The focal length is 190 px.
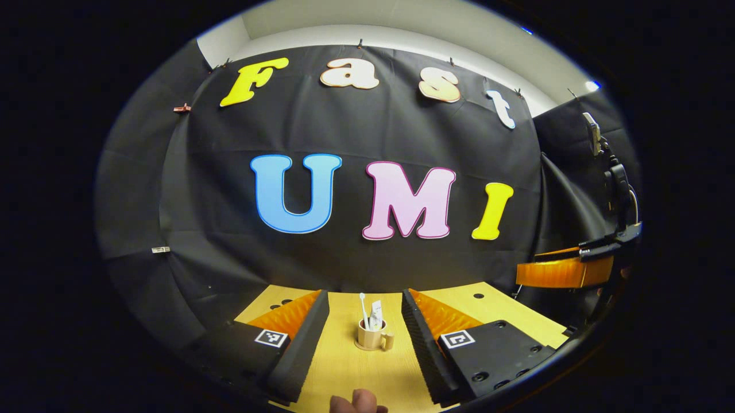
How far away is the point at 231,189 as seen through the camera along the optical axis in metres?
0.547

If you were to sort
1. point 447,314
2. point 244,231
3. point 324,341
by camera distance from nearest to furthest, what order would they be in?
point 447,314 → point 324,341 → point 244,231

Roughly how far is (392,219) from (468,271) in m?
0.485

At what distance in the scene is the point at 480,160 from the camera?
24.45 inches

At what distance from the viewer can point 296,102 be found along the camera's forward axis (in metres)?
0.524

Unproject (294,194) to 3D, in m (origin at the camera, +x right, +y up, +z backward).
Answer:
(-0.246, 0.062, -0.587)

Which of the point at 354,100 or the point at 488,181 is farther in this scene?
the point at 488,181

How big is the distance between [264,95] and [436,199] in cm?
81.9

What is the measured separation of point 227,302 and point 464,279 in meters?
1.139

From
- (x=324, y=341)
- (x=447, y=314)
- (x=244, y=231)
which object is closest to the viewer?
(x=447, y=314)

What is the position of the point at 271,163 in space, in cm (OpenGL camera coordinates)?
(-32.5, 18.3, -55.1)

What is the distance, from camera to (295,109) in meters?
0.530

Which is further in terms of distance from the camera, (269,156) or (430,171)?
(430,171)

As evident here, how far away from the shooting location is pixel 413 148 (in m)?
0.611

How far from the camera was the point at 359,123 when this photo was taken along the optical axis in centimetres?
57.5

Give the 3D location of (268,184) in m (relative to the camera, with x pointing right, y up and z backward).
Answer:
(-0.339, 0.099, -0.564)

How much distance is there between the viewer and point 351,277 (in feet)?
2.398

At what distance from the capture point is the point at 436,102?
57.9 centimetres

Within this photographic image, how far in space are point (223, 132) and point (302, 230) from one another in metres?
0.566

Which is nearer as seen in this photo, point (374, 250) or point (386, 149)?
point (386, 149)

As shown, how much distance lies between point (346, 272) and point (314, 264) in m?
0.138

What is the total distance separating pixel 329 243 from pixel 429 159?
511 millimetres

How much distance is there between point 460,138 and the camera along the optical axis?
0.600 meters
